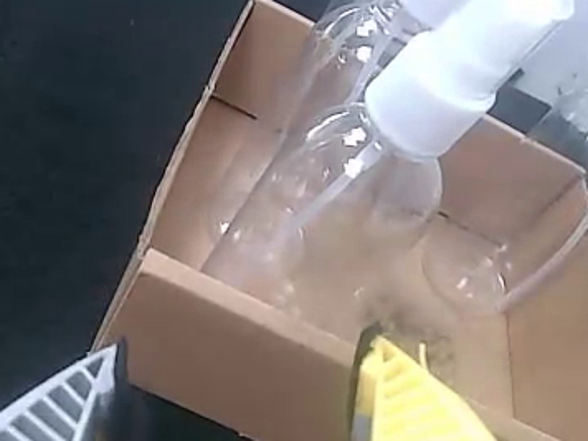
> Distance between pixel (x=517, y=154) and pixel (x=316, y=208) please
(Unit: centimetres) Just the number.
15
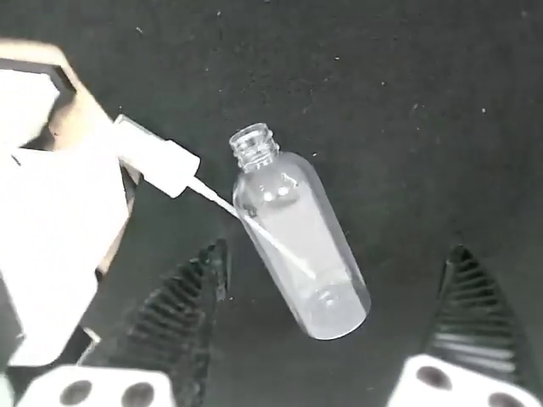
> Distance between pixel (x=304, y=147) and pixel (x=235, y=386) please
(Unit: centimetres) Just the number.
18
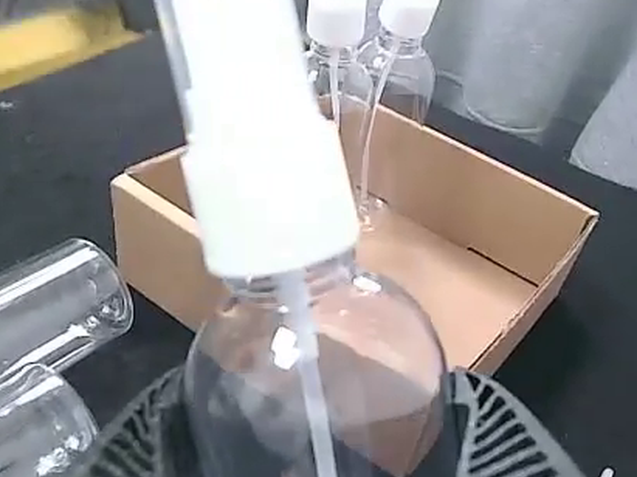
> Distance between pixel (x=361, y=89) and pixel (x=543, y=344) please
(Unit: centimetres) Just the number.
14
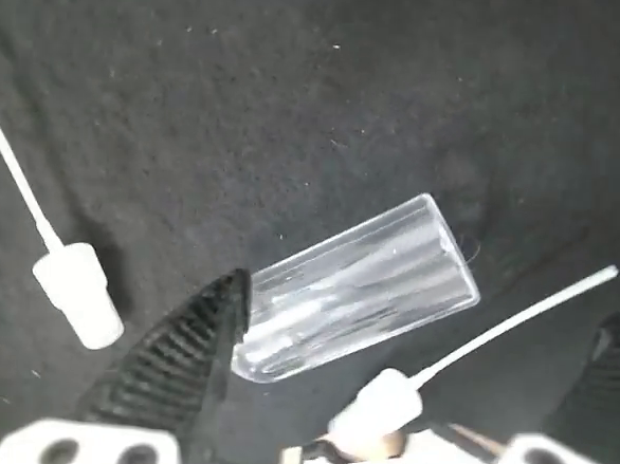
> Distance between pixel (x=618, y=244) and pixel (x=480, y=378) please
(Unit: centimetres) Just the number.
8
